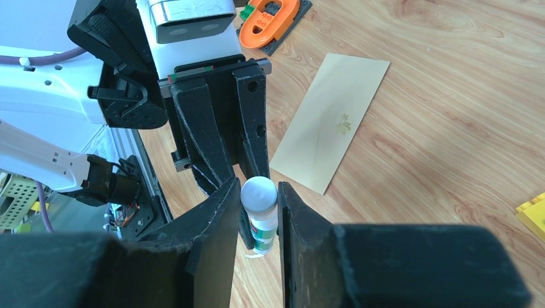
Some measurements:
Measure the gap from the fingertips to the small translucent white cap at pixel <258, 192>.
1 centimeter.
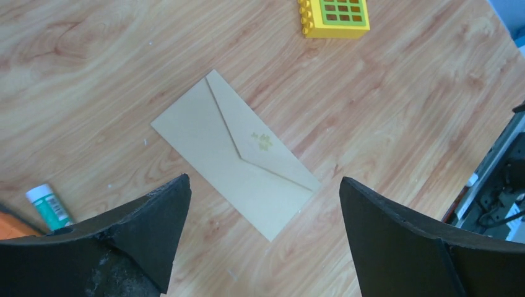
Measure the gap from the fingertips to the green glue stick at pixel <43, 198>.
26 centimeters.
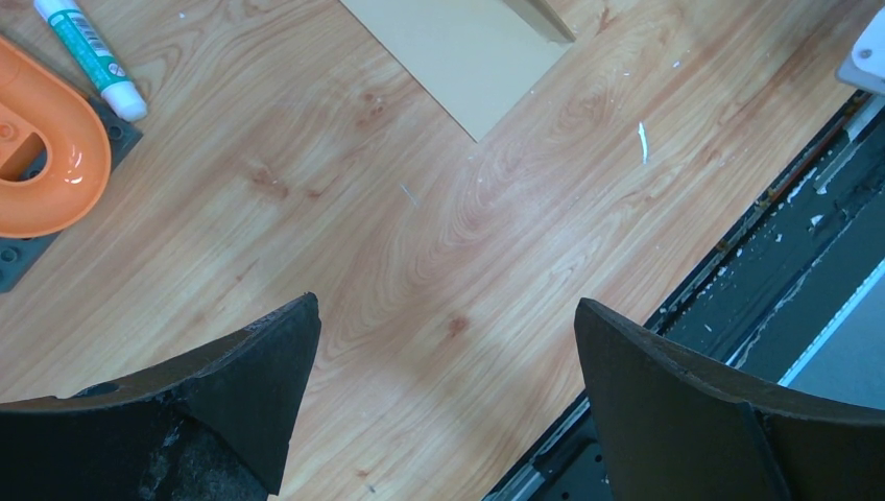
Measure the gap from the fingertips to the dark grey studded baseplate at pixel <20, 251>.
29 centimeters.
